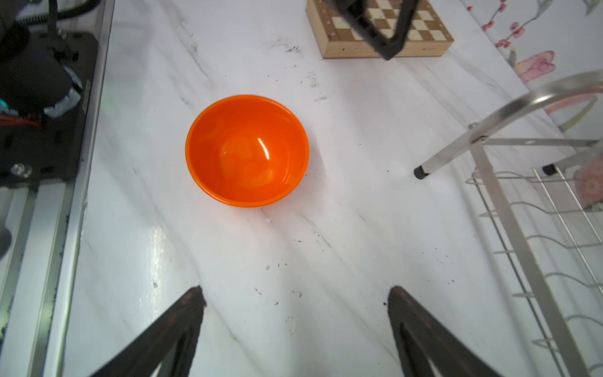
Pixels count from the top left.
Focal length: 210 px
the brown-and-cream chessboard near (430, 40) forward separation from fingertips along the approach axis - 35.5 centimeters
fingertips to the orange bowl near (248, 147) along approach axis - 16.2 centimeters
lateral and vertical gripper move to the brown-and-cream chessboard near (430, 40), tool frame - 22.6 centimeters to the right, 12.8 centimeters up
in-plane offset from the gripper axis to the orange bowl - 5.4 centimeters to the left, 1.5 centimeters up
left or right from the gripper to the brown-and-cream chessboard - Right
